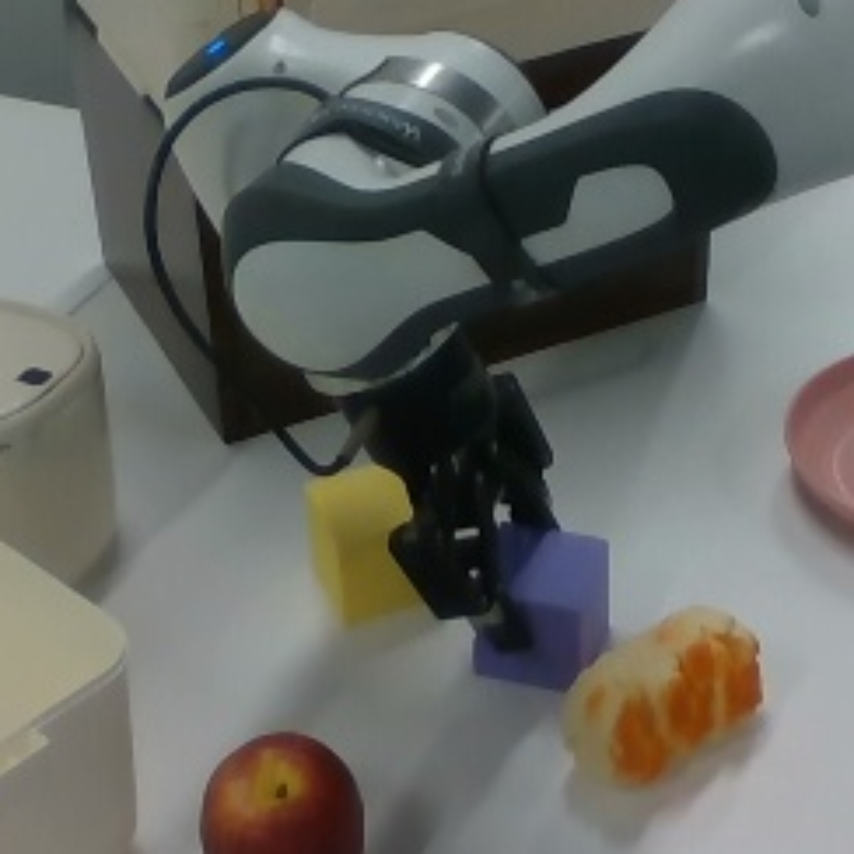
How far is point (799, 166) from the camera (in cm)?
77.7
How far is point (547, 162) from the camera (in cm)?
79.8
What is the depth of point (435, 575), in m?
1.048
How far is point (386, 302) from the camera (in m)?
0.861
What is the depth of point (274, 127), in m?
0.969
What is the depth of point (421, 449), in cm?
104.6
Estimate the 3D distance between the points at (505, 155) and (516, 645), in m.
0.363
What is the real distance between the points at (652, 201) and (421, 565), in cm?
31.6
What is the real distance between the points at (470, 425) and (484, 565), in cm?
7.6
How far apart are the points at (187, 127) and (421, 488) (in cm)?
22.0
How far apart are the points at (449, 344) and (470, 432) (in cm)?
4.4
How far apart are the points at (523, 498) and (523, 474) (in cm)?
3.3
